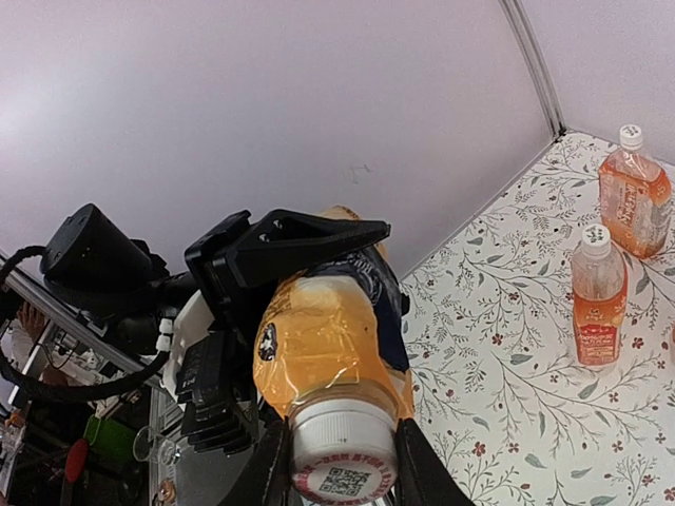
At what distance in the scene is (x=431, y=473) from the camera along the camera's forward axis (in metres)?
0.06

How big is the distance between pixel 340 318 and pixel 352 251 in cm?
7.8

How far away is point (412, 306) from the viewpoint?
62.4 cm

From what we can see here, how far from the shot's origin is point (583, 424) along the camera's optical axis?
1.073 feet

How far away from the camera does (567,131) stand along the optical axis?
0.68 m

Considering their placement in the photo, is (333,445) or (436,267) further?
(436,267)

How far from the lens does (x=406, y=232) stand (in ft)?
2.30

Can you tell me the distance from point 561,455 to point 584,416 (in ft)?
0.18

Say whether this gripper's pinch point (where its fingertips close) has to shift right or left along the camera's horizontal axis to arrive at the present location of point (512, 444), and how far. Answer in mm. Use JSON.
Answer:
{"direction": "right", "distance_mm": 215}

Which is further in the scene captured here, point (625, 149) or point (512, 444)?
point (512, 444)

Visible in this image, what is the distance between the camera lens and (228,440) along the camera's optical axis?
0.12 metres

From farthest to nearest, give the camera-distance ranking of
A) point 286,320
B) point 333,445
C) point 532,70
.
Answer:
point 532,70, point 286,320, point 333,445

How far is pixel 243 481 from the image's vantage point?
0.06m

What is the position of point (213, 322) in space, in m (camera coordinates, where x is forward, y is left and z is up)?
(0.193, 0.071, -0.040)

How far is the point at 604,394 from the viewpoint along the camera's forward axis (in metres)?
0.33

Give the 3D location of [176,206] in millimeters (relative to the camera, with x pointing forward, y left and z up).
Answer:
(539, 263, 73)

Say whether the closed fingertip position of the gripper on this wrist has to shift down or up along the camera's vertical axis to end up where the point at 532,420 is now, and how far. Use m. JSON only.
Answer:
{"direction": "down", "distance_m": 0.161}

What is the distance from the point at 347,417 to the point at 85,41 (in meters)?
0.59

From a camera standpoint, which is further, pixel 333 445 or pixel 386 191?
pixel 386 191

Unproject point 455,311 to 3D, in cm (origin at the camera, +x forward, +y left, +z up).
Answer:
(56.1, -18.9, -9.8)

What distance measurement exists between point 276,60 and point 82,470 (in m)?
2.86

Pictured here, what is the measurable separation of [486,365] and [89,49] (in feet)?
2.44

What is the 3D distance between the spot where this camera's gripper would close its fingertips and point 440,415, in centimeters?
42.8

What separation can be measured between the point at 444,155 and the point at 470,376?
1.336 ft

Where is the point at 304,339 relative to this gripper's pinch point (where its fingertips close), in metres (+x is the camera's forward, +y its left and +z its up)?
(0.011, 0.012, 0.026)

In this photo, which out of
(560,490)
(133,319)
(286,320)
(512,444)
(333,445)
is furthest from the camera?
(512,444)

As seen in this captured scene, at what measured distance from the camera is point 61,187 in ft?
1.49
